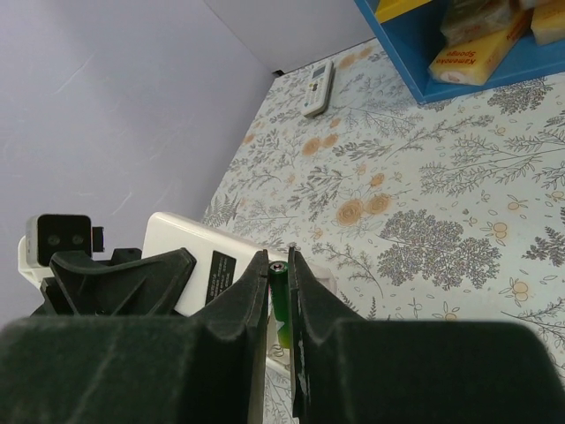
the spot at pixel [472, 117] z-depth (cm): 40.0
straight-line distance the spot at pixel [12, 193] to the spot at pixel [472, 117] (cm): 67.0
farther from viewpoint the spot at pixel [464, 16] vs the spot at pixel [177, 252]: spot at pixel [464, 16]
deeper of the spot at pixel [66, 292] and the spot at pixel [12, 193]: spot at pixel [12, 193]
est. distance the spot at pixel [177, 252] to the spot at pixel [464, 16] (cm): 41.7
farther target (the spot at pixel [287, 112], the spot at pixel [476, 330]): spot at pixel [287, 112]
